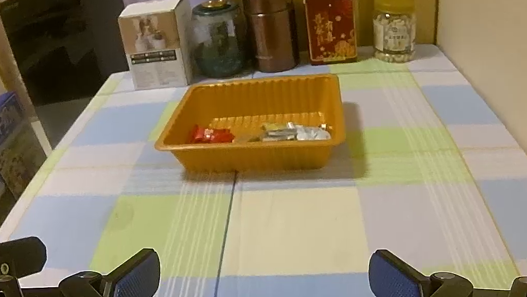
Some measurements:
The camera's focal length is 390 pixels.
**Question:** To push the white box seen at (x=152, y=28) off the nearer of the photo's left and right edges, which side of it do I poke, right or left?
**Answer:** right

**Question:** Which direction of camera yaw, right or left, would bring the white box seen at (x=152, y=28) closer to the middle of the image?
**Answer:** left

